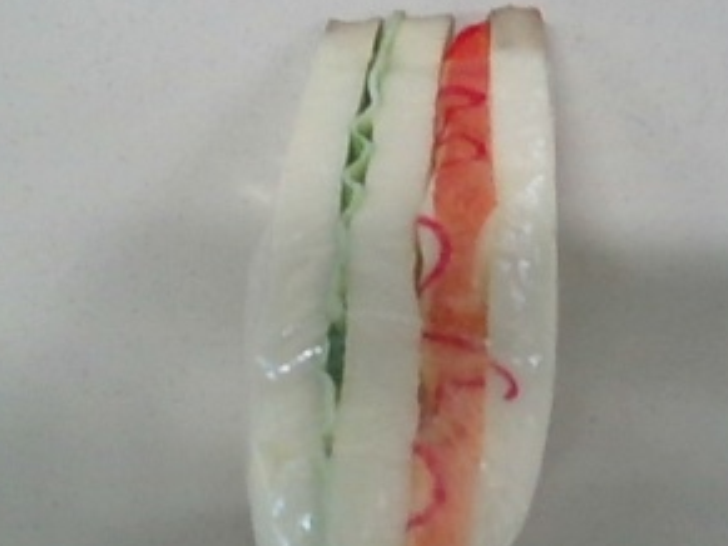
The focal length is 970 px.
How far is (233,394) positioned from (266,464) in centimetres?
8.2

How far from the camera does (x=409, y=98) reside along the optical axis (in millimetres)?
184

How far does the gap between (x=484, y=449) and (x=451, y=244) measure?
0.035m

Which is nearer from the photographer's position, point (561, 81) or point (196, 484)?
point (561, 81)

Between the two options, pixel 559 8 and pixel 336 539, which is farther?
pixel 559 8

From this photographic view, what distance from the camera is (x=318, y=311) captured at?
158 mm

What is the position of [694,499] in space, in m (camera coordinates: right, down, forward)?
(0.081, 0.056, 0.231)

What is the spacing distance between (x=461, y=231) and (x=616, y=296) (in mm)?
73

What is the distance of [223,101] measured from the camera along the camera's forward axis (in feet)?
0.714

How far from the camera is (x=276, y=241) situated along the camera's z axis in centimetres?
16.9

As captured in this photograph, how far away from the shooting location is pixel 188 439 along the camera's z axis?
0.235 m

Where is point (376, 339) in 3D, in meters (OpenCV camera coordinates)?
(0.002, 0.011, 0.154)

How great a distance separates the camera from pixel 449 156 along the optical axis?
17.3cm

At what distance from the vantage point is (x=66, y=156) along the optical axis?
0.223 meters

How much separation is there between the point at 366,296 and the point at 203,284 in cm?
7.9

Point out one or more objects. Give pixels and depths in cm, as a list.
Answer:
- sandwich [401,354]: 15.3 cm

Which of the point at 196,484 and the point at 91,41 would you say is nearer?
the point at 91,41

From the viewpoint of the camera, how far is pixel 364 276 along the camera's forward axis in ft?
0.521
